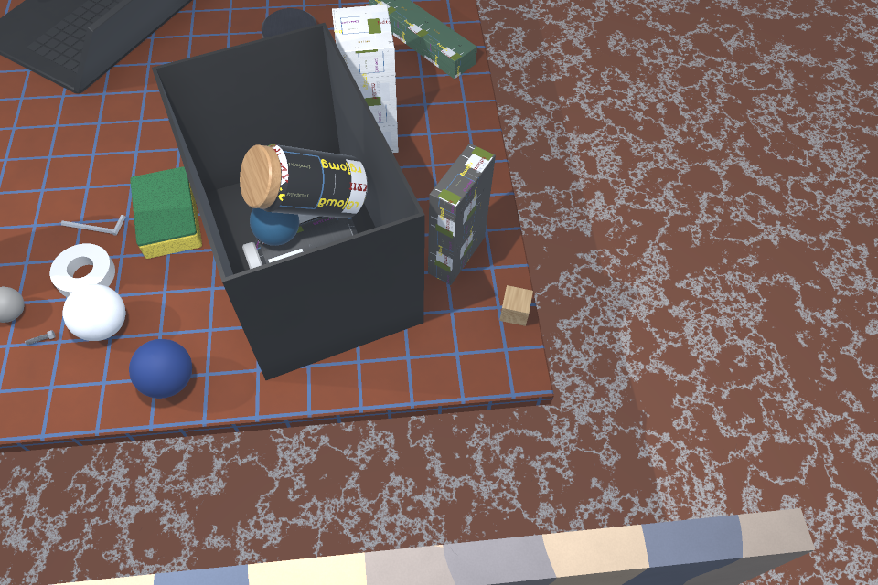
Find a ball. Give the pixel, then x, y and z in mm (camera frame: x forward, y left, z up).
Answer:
[93, 313], at (828, 390, -23)

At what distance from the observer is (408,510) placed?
143.7cm

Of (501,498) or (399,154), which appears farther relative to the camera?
(501,498)

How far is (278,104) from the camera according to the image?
3.005ft

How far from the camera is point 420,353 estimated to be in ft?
2.88

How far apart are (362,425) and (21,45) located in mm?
907

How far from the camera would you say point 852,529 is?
4.719ft

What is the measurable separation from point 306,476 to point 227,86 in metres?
0.86

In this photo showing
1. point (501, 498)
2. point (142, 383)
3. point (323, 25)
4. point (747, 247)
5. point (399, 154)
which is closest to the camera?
point (142, 383)

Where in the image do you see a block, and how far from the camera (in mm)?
(516,305), 877 mm

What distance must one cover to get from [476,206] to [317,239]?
0.20 m

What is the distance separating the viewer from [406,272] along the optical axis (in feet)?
2.58

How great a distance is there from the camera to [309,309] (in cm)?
76.6

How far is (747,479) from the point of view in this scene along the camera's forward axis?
4.872 feet

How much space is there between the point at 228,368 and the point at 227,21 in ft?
2.02

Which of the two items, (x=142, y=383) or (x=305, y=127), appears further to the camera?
(x=305, y=127)

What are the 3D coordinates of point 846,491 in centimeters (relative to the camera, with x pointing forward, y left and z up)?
(147.7, -82.2, -40.1)

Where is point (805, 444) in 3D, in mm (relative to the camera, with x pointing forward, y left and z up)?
(1526, -763, -317)

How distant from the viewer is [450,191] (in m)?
0.80
